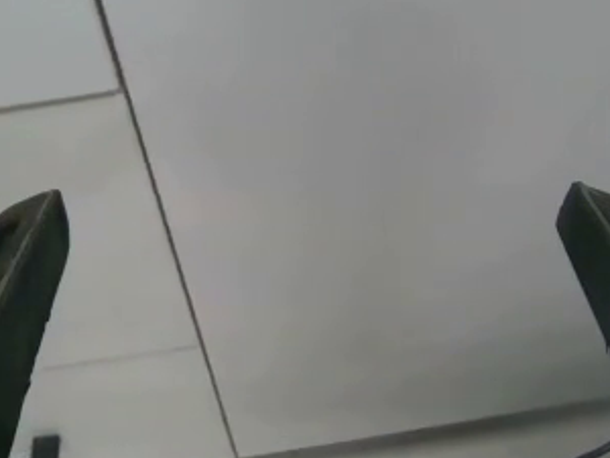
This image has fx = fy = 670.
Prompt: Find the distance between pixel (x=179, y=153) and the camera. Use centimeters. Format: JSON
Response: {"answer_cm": 31}

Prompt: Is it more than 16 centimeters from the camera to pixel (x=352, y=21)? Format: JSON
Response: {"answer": true}

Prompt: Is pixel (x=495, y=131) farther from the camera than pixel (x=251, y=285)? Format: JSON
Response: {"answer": false}

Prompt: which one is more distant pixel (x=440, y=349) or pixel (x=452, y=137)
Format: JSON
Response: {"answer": "pixel (x=440, y=349)"}

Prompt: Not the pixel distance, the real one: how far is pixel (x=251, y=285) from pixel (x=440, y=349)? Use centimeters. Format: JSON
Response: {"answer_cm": 18}

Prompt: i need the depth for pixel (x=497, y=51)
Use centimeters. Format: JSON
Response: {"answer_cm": 30}

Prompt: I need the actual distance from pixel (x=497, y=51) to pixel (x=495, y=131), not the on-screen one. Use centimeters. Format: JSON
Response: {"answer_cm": 5}

